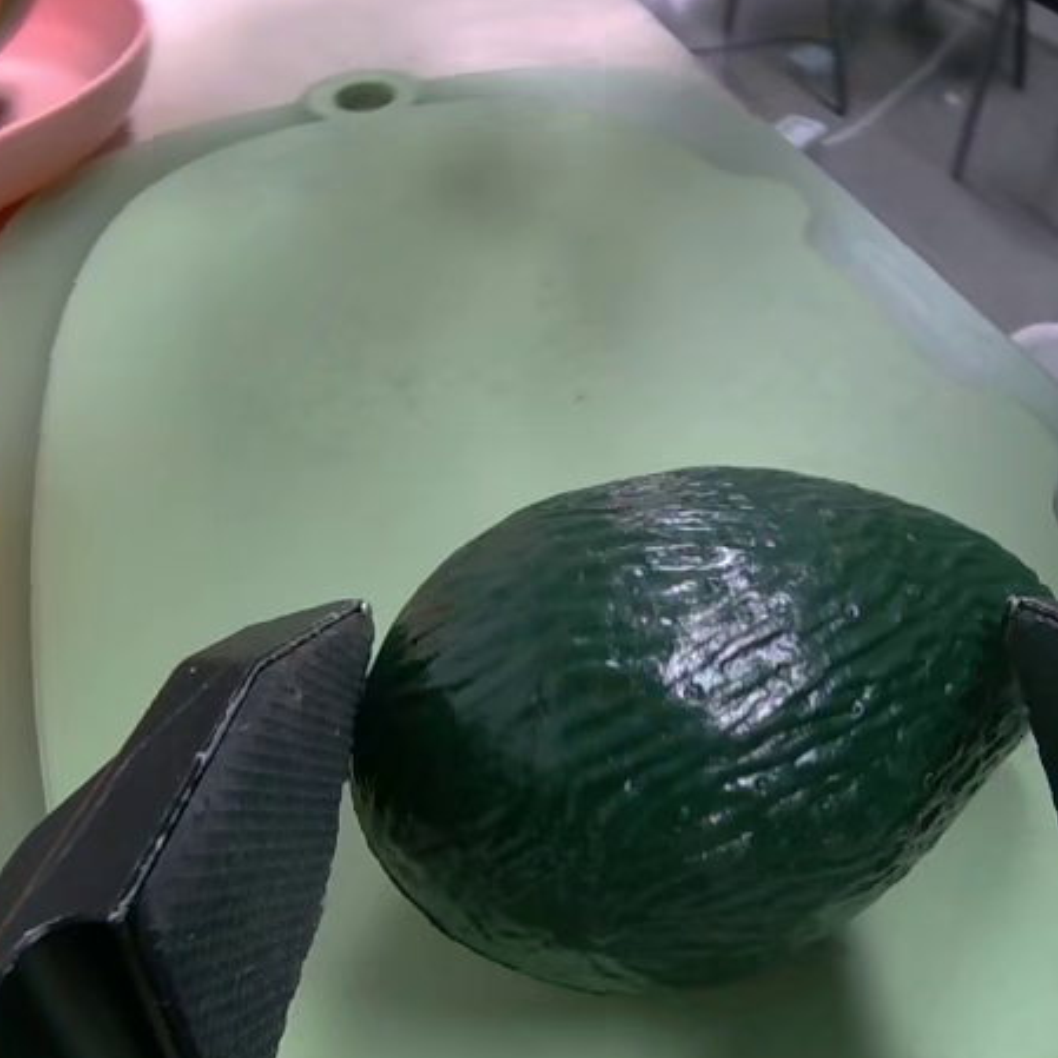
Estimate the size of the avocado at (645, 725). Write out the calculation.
Real size ≈ 6.6 cm
Edges: (369, 687), (987, 772)
Size in pixels = √((987 - 369)² + (772 - 687)²) = 624 px
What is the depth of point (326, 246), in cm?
23.2
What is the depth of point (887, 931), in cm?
11.7
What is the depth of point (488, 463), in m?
0.177
